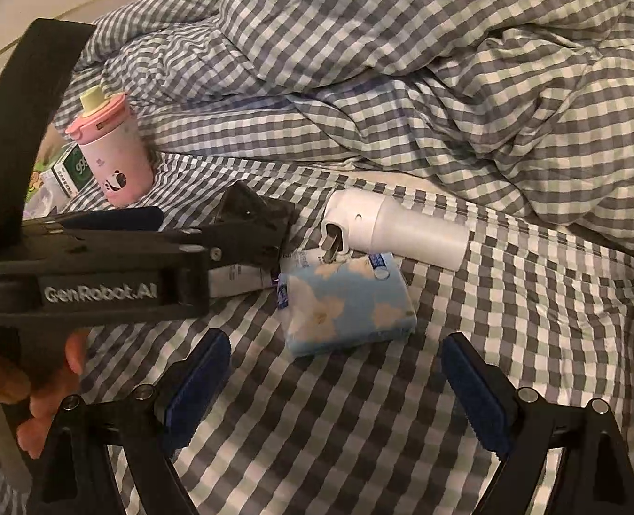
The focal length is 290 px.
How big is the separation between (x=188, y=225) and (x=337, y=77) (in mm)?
193

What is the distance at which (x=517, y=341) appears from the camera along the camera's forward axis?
139mm

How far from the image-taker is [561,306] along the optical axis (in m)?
0.15

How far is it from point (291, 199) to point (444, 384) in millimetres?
195

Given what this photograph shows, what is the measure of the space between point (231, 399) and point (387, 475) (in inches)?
3.68

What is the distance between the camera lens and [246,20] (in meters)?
0.19

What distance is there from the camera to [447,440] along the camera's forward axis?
0.11 m

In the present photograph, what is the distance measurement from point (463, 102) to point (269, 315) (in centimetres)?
22.6

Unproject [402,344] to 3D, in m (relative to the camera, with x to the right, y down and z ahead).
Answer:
(0.049, 0.051, 0.157)

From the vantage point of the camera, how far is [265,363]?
0.16 meters

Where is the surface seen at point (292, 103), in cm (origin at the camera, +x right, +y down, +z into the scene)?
(-2.9, -16.2, 27.6)

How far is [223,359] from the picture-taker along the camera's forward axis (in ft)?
0.34

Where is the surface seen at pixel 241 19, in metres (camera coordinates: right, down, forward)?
(-0.075, -0.219, 0.195)

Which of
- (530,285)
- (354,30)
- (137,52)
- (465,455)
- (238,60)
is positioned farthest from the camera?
(137,52)

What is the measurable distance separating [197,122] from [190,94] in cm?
3.8

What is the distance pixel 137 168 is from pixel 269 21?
0.25m

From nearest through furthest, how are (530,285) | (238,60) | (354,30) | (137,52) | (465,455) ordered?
(465,455)
(530,285)
(354,30)
(238,60)
(137,52)

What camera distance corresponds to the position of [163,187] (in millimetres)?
327

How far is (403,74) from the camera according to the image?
20.8 cm

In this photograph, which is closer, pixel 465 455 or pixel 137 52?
pixel 465 455

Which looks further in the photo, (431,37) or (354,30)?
(354,30)

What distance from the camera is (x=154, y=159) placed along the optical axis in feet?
1.19
